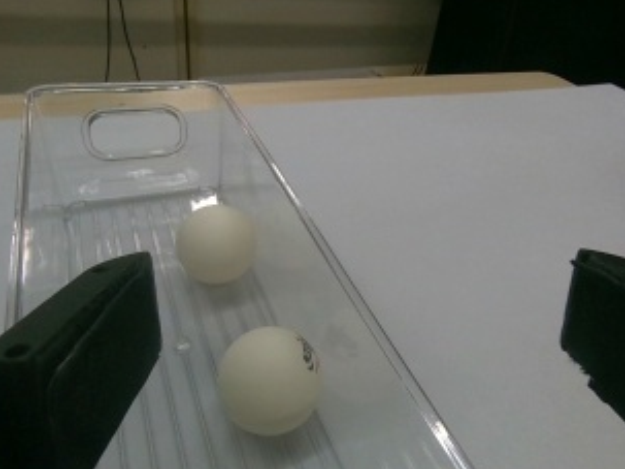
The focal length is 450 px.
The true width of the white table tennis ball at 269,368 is 3.8 centimetres.
